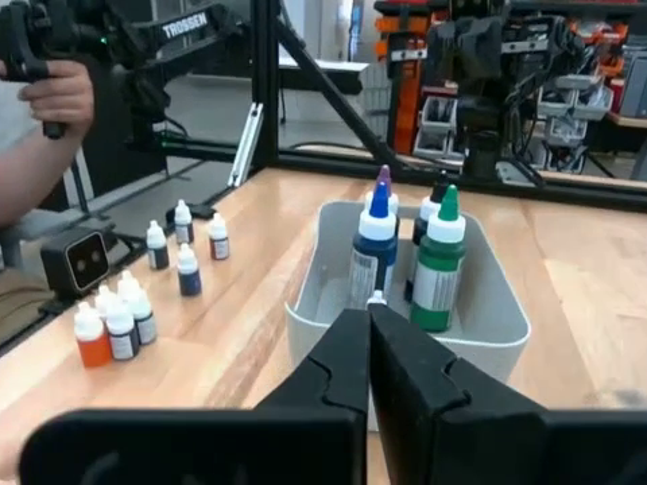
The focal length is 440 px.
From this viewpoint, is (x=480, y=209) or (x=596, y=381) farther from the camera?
(x=480, y=209)

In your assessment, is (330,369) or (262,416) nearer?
(262,416)

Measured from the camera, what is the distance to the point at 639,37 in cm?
319.7

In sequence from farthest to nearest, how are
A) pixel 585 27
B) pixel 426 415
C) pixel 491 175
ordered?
pixel 585 27 → pixel 491 175 → pixel 426 415

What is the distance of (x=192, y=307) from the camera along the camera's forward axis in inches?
14.97

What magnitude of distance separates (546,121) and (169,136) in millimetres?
1811

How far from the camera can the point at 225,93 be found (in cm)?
359.0

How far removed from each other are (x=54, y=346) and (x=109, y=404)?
8.3 cm

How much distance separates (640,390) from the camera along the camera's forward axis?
31.1 centimetres

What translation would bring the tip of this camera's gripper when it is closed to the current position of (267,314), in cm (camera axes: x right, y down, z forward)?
(-5.9, 4.3, 26.8)

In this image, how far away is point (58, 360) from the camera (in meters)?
0.315

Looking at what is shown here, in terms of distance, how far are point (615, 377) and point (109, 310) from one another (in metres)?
0.372

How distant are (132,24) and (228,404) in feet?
2.179

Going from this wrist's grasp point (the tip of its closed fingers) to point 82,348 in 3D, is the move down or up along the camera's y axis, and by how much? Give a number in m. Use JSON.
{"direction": "down", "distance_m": 0.055}

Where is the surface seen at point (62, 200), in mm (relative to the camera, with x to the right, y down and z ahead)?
(-1470, -239, 2447)

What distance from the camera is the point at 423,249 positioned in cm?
33.6

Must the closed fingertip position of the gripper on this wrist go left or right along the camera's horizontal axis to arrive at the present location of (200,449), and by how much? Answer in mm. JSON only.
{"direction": "left", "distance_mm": 21}

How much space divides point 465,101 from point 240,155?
0.351 m

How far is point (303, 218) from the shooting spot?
56.4 cm

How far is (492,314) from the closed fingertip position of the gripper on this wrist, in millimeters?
217

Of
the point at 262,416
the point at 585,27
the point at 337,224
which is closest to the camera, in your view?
the point at 262,416

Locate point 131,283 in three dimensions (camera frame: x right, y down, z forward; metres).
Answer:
(-0.146, 0.031, 0.331)

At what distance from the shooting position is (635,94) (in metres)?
1.864

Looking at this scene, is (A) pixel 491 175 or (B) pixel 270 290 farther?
(A) pixel 491 175

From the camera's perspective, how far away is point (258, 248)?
485 mm

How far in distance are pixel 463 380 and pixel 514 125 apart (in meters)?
0.659

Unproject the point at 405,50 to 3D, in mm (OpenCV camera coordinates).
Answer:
(97, -230, 521)
